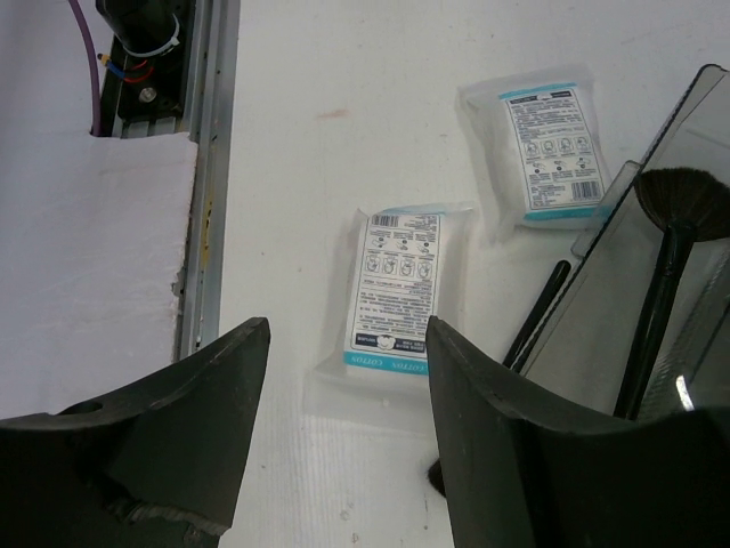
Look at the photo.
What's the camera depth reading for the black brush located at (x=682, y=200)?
28cm
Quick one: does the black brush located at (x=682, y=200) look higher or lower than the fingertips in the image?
Higher
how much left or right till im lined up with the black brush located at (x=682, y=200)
Right by 20cm
